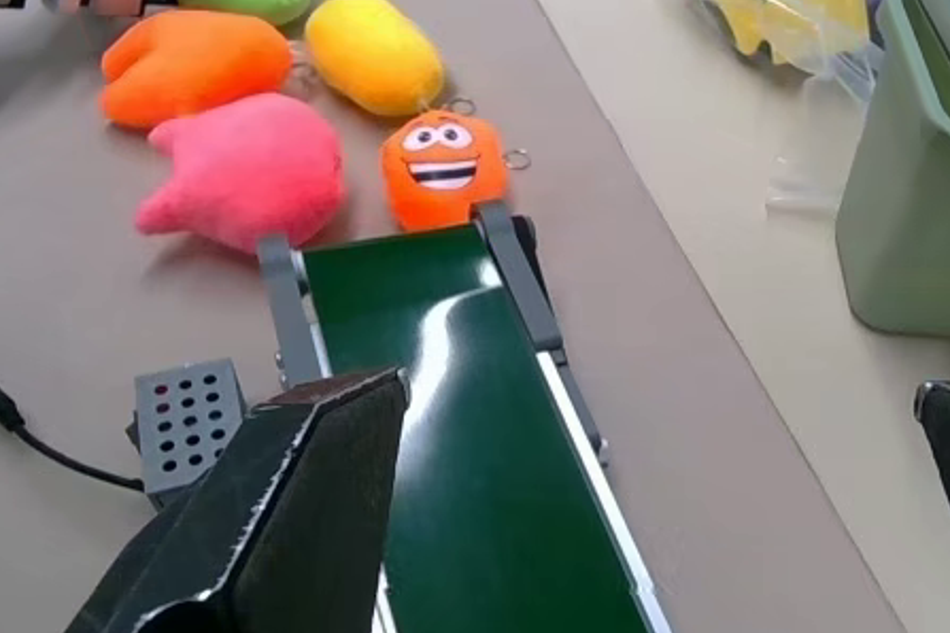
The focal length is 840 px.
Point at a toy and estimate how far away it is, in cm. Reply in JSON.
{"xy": [256, 160], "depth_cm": 41.1}
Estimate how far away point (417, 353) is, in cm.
35.0
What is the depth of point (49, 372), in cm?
37.6
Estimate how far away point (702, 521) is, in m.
0.378
